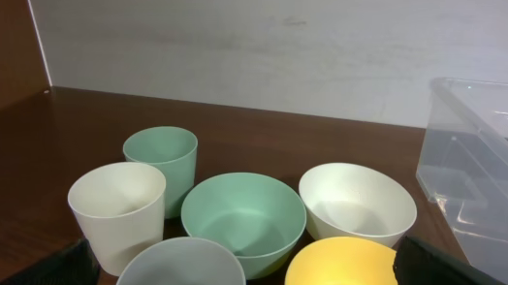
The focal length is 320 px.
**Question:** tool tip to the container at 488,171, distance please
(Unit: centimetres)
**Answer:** 28.6 centimetres.

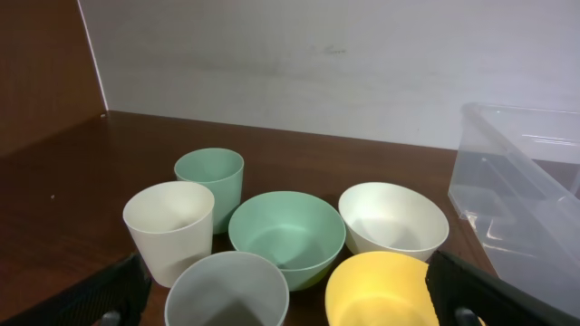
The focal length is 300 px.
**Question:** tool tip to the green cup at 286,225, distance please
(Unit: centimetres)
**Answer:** 27.4 centimetres.

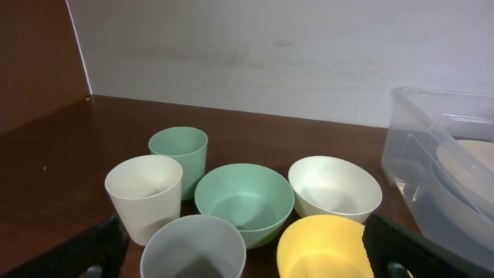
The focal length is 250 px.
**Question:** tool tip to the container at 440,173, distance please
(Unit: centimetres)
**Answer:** 28.4 centimetres.

